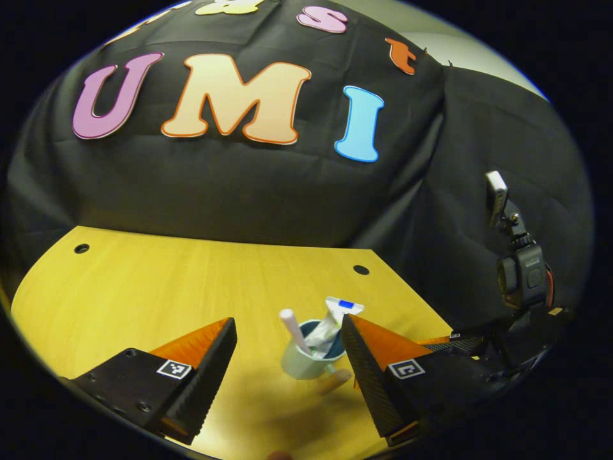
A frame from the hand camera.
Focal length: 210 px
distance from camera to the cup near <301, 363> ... 23.0 cm
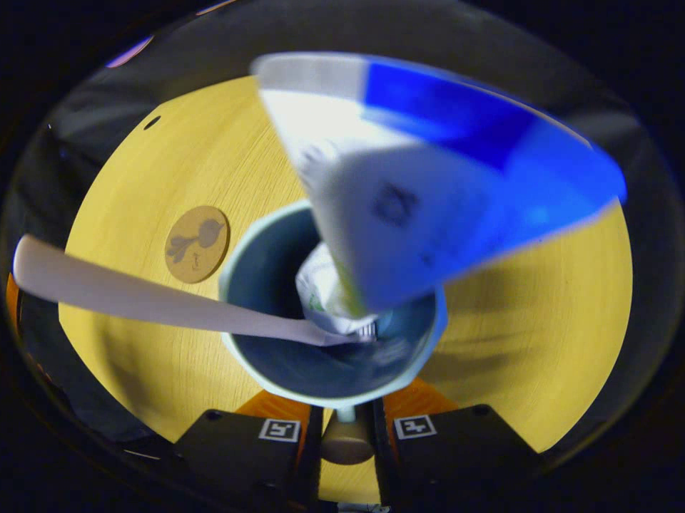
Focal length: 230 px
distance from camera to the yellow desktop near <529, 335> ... 13.7 cm
